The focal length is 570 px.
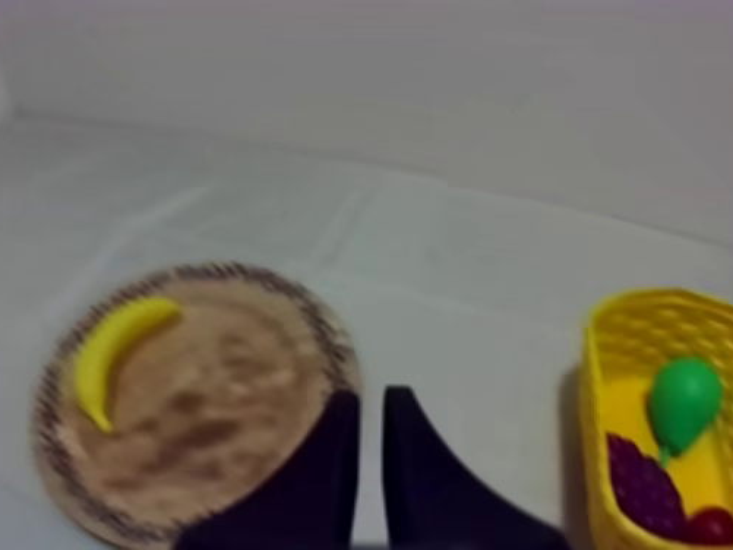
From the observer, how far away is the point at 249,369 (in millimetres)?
494

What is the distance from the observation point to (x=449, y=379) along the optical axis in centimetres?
48.2

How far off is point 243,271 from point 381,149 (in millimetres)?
244

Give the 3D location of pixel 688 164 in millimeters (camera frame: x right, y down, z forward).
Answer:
(358, -124, 553)

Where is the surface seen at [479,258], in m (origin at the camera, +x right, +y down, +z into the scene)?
(0.117, -0.018, 0.586)

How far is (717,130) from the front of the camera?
0.514 metres

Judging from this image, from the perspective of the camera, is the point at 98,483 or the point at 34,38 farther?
the point at 34,38

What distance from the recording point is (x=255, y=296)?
55.1cm

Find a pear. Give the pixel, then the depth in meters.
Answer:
(685, 400), 0.388 meters

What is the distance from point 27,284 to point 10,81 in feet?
1.776

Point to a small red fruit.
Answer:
(713, 525)

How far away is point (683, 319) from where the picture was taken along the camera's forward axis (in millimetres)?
423

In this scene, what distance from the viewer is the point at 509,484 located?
40.7 cm

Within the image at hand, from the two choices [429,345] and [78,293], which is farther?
[78,293]

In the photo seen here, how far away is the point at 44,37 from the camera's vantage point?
0.775 m

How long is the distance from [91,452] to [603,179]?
60.2cm

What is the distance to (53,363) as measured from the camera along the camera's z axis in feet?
1.632

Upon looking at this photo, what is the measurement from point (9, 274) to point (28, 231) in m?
0.079

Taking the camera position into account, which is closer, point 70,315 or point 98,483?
point 98,483
